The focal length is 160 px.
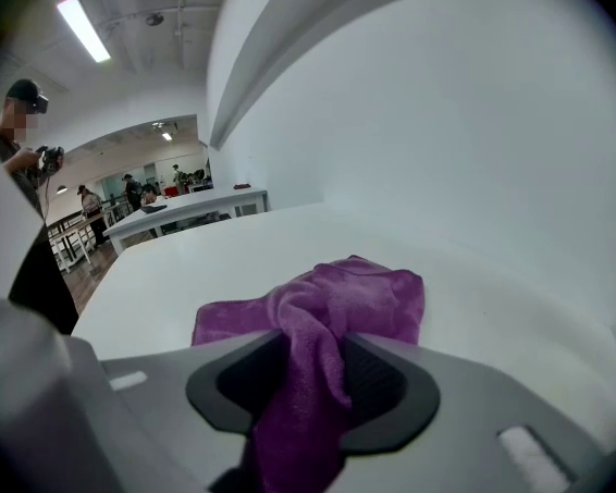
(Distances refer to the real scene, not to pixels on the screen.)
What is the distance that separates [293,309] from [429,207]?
0.32 m

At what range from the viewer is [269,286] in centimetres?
17.8

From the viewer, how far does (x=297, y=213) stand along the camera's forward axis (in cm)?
43.4

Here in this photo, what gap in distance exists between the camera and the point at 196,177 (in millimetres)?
3496

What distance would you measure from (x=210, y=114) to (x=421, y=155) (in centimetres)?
266.9

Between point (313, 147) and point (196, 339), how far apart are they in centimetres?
59.1

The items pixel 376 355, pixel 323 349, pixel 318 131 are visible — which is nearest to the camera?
pixel 376 355

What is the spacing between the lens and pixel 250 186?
122.2 cm

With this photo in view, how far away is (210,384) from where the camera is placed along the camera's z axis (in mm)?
45

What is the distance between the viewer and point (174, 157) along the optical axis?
3.06 m

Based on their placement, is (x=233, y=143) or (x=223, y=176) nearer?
(x=233, y=143)

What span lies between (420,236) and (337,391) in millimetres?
307

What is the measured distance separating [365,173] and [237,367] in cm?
43.7

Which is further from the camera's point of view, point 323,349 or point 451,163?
point 451,163

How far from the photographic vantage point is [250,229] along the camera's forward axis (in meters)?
0.35

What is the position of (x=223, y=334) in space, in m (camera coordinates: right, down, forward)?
(-0.070, 0.072, 0.117)

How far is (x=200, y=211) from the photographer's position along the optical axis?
835mm

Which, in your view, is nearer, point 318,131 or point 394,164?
point 394,164

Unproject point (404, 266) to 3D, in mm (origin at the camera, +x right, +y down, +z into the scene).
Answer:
(133, 27, 205)

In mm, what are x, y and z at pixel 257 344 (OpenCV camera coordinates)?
(-29, 55, 82)

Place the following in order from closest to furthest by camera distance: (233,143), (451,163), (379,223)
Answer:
(451,163)
(379,223)
(233,143)

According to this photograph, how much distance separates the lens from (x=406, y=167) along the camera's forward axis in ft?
0.95

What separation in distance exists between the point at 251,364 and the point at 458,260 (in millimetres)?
307
